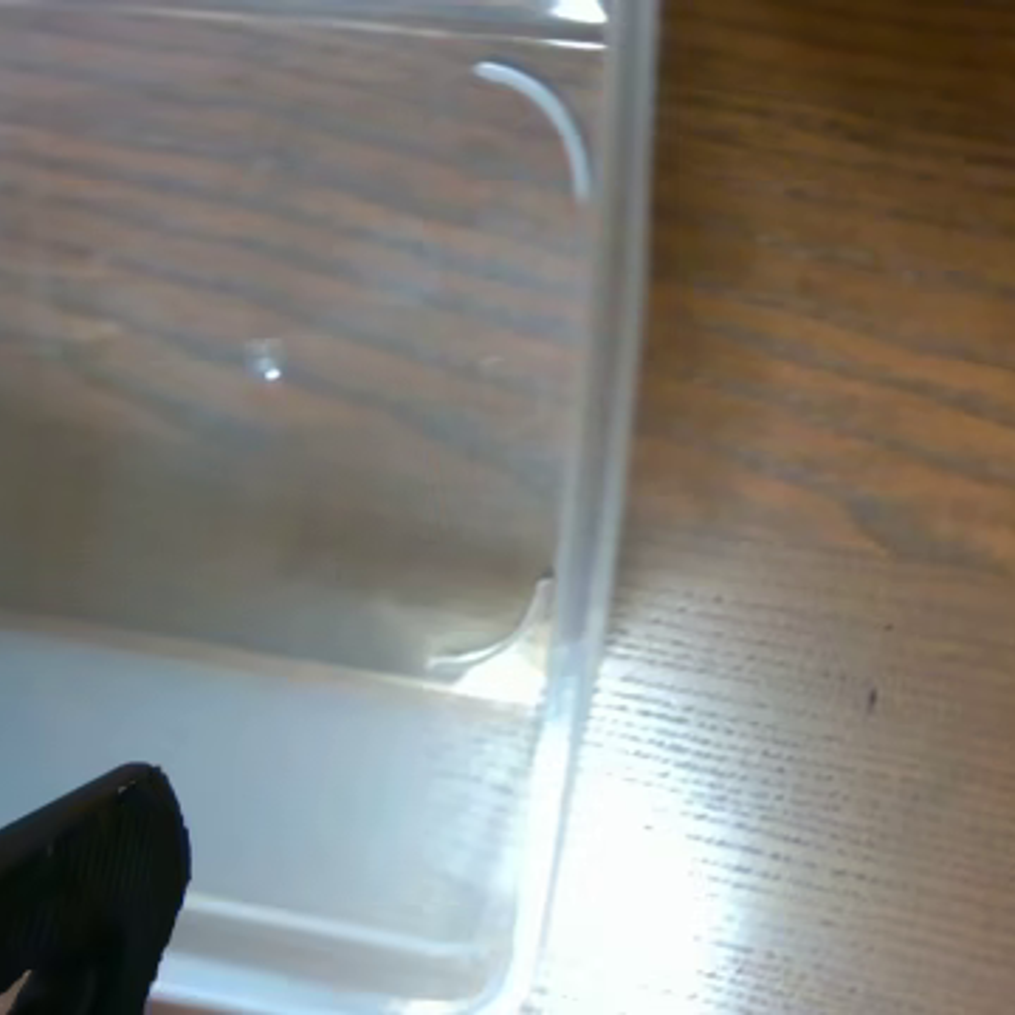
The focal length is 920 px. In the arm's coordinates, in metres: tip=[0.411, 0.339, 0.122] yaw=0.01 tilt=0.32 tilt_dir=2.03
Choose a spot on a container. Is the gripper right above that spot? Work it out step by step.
Container: pixel (173, 269)
Going straight down, the gripper lands at: (676, 574)
Error right in the image: about -0.127 m
Error up in the image: about 0.074 m
Image right, in the arm's axes = (cos(yaw), sin(yaw)) = (cos(0.01), sin(0.01)) = (1.000, 0.010)
Image up, in the arm's axes = (-sin(yaw), cos(yaw)) = (-0.010, 1.000)
Move = error right * image right + error up * image up = -0.127 * (1.000, 0.010) + 0.074 * (-0.010, 1.000) = (-0.128, 0.073) m
Goal = tip + move = (0.411, 0.339) + (-0.128, 0.073) = (0.283, 0.412) m
Length of the move = sqrt((-0.128)^2 + 0.073^2) = 0.147 m
Lined up (within 0.02 m)? 0.147 >= 0.02, so no
